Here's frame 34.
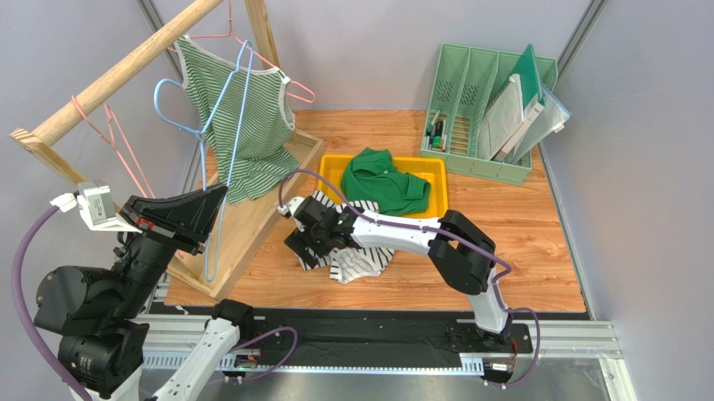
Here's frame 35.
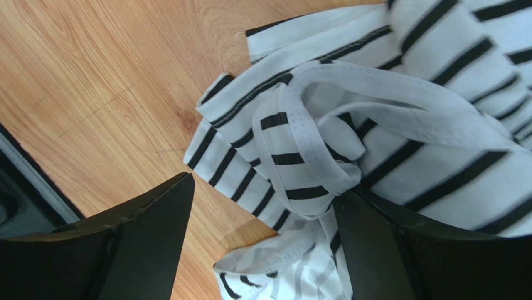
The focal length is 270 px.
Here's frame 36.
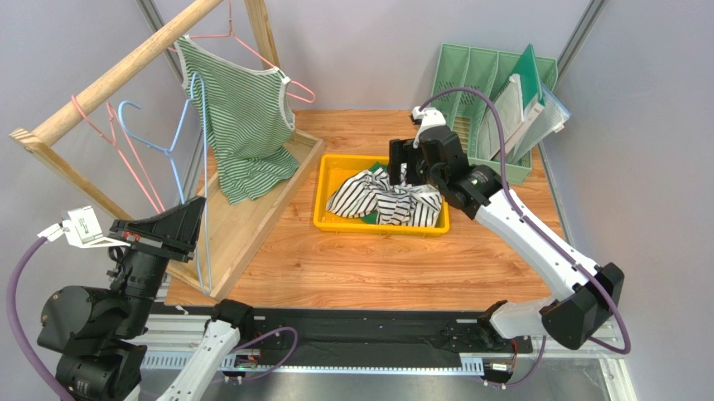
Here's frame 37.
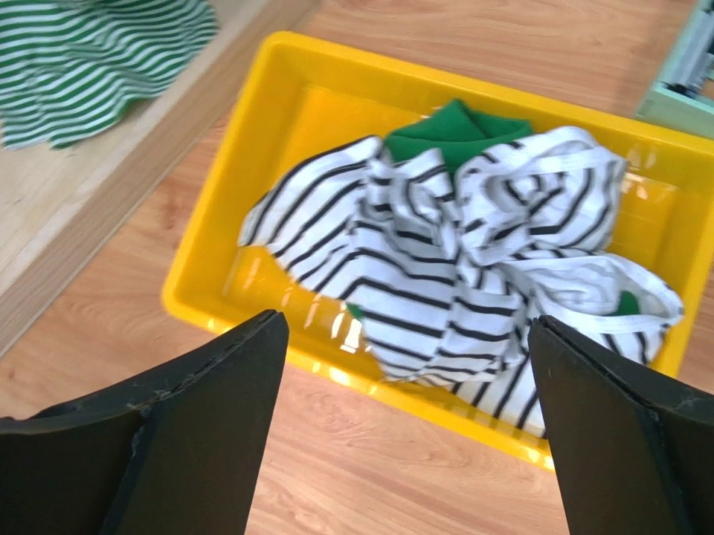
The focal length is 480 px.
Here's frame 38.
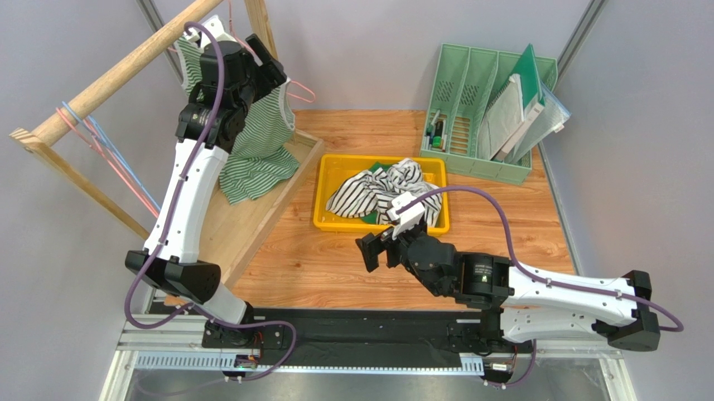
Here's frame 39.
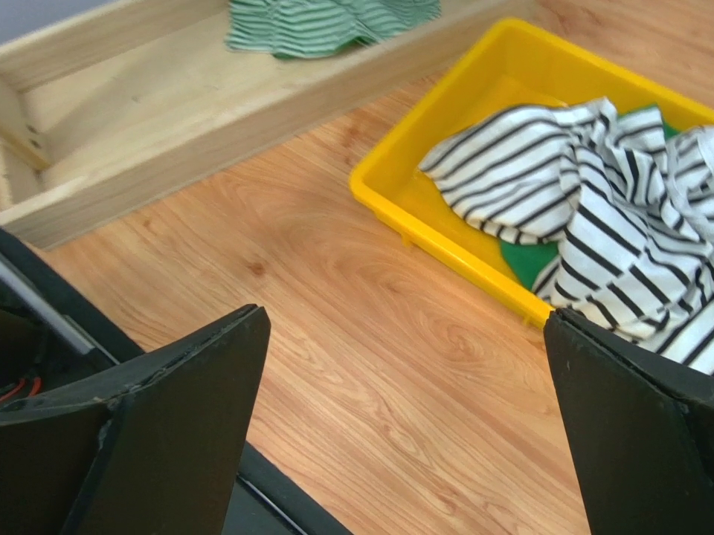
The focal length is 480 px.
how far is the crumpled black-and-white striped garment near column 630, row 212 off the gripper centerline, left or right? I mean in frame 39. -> Right by 0.157 m
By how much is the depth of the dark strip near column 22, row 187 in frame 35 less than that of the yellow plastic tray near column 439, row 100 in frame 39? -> 0.240 m
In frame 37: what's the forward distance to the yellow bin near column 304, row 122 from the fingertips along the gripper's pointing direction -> 0.303 m
